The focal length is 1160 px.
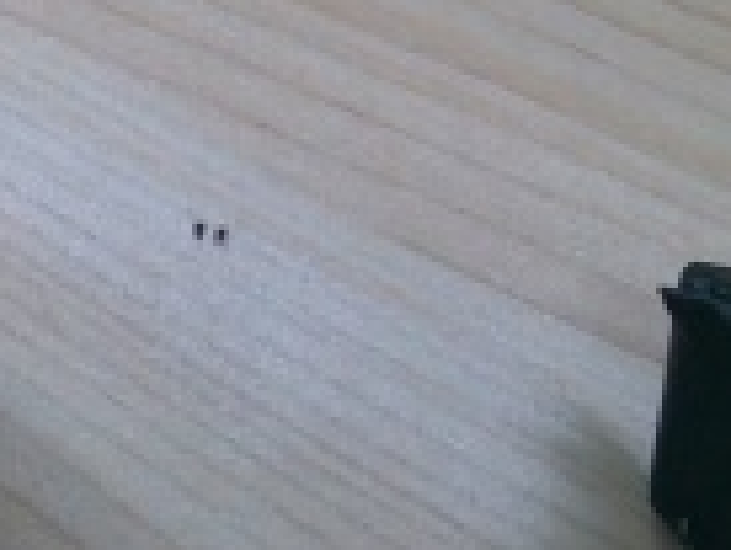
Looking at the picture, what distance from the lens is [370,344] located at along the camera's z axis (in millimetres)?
116

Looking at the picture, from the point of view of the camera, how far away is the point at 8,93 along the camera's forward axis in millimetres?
123

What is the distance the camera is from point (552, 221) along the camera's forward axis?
126mm

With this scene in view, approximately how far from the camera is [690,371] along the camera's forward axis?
90 mm

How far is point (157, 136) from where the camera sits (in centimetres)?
12.3

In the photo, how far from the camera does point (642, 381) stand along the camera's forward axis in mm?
119

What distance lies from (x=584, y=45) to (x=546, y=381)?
0.140ft

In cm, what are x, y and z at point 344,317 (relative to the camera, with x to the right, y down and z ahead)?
(-0.3, 0.4, 11.6)

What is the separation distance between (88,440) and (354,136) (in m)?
0.04

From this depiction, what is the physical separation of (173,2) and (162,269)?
0.115ft

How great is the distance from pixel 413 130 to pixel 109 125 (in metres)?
0.03

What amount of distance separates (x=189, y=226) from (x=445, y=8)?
0.04m

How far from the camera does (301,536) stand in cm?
10.6

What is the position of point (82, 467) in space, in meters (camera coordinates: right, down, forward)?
(-0.026, 0.018, 0.105)

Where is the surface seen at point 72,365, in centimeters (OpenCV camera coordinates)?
(-2.8, 0.9, 10.9)

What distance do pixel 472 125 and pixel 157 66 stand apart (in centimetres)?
3.5

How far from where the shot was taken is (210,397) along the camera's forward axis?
0.11 m

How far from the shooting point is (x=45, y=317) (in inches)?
4.37
